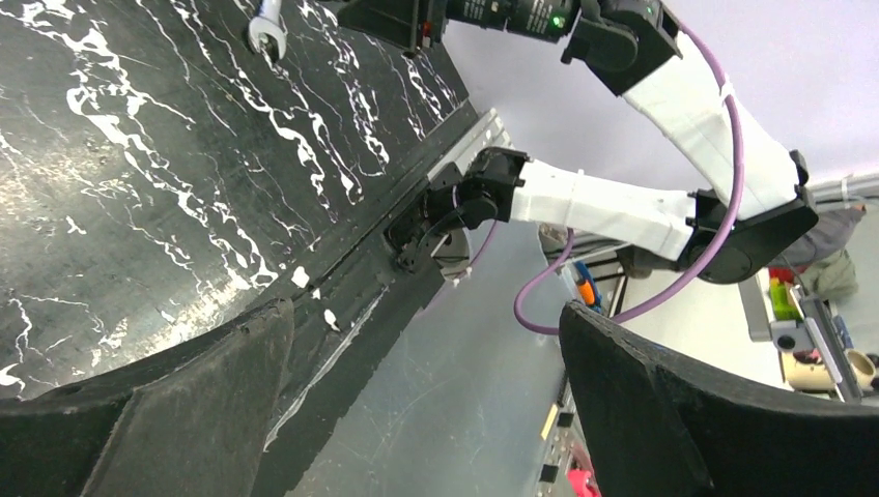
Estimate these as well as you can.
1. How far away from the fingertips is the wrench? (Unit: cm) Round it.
44
